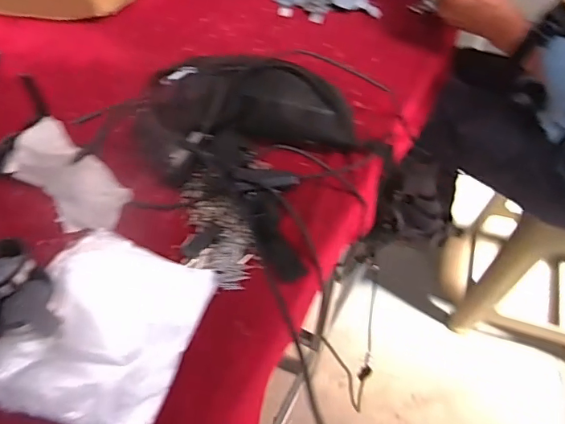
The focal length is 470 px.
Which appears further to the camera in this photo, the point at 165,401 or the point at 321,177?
the point at 321,177

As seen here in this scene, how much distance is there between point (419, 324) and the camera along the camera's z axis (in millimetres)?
1277

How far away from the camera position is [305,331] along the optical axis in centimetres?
101.8

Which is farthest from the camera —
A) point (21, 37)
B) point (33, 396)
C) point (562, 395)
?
point (562, 395)

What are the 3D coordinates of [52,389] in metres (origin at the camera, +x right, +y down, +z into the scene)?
(-0.211, 0.163, 0.423)

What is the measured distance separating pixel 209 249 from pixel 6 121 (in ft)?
1.401

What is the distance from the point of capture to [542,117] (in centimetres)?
67.7

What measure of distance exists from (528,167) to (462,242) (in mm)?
552

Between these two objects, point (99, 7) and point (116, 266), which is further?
point (99, 7)

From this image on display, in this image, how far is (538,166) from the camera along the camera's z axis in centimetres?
79.8

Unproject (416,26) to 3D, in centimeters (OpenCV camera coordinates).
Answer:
(21.9, -30.5, 79.5)

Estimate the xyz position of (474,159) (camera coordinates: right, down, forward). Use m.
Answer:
(0.348, -0.095, 0.887)

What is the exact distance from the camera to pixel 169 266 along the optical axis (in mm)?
512

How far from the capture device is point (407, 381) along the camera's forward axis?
118.1 cm

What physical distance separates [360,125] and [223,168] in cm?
20.4

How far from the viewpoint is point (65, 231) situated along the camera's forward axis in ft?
1.805

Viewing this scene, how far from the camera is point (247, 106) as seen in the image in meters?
0.624

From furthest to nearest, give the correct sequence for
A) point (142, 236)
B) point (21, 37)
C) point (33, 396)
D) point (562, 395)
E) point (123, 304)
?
point (562, 395), point (21, 37), point (142, 236), point (123, 304), point (33, 396)

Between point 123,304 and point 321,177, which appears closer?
point 123,304

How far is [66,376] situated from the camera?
1.425 feet

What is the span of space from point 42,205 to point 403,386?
93.4 centimetres

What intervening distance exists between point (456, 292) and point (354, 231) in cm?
74.7

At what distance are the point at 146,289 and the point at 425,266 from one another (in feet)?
3.203
